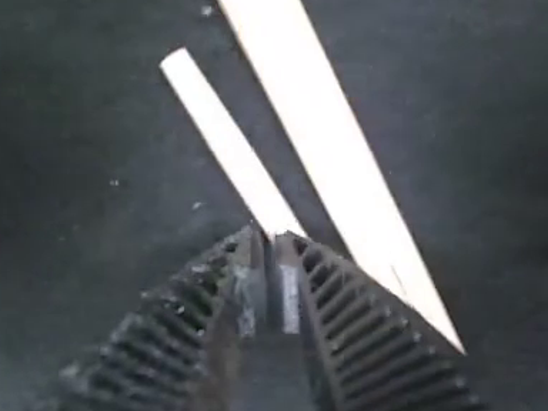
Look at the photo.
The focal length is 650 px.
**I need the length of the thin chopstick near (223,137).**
Around 4.4 cm.

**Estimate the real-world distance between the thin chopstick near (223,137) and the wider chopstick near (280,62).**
Around 2.0 cm.

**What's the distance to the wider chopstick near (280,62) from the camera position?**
Around 12.4 cm.

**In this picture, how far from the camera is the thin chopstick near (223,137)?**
Around 13.1 cm.

